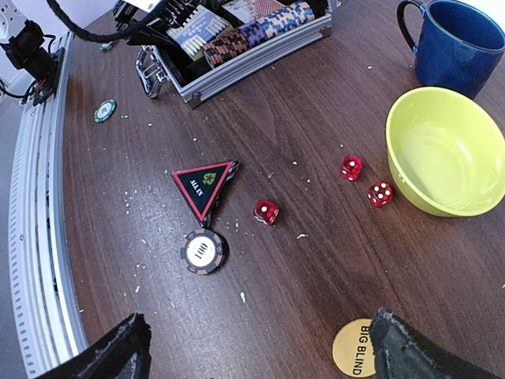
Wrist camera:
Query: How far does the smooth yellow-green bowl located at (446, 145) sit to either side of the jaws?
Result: Compared with the fingertips, the smooth yellow-green bowl located at (446, 145) sits off to the side by 0.173m right.
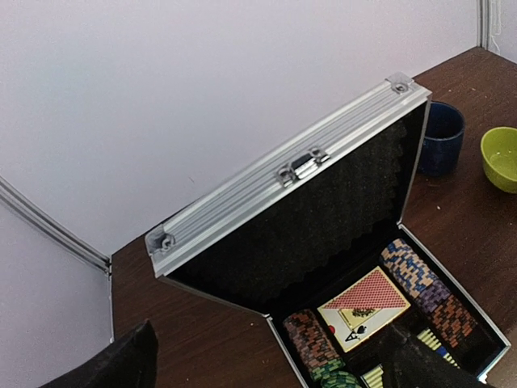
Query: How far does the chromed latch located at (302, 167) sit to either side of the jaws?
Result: Compared with the fingertips, the chromed latch located at (302, 167) sits off to the side by 0.017m right.
